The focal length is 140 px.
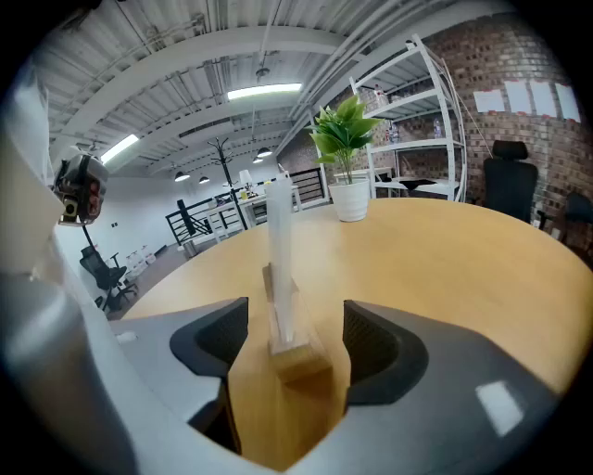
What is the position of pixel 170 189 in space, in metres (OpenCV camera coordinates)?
(-5.457, -1.898, 4.847)

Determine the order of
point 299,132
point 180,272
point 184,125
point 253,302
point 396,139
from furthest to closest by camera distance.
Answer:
point 299,132, point 184,125, point 396,139, point 180,272, point 253,302

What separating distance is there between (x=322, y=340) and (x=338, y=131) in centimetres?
38.7

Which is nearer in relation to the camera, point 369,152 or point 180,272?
point 180,272

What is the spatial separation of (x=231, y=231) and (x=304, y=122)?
3802 mm

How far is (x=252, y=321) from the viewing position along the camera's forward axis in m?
0.157

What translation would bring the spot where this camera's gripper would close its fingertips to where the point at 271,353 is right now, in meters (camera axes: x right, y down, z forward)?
(-0.016, 0.067, 0.007)

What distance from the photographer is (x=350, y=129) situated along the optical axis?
0.276 m

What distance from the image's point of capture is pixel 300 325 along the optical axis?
0.451ft

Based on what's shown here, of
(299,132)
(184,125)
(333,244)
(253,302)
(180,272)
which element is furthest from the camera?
(299,132)

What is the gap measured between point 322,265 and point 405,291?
12.9 centimetres

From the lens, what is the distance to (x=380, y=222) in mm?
320

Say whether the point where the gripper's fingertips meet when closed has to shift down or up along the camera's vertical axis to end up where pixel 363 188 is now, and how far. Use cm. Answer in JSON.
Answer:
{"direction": "up", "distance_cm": 16.0}

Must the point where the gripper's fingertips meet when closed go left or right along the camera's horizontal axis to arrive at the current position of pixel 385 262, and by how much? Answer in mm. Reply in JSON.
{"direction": "right", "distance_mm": 150}

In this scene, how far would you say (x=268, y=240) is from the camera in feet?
1.282

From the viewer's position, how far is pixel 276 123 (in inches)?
164.21

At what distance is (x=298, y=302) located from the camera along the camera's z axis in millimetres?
170

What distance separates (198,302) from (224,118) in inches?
165.31

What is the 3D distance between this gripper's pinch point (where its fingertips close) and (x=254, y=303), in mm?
107

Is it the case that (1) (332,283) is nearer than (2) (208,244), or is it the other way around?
(1) (332,283)

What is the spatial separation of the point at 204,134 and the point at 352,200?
14.663 feet

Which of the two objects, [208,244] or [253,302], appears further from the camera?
[208,244]

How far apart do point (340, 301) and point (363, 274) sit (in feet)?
0.189

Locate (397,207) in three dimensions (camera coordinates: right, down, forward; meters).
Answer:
(0.326, -0.080, 0.381)

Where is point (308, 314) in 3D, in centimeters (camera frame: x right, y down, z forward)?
(1.6, 9.6, 14.8)

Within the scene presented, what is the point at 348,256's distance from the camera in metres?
0.233

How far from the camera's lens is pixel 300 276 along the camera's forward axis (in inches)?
8.61
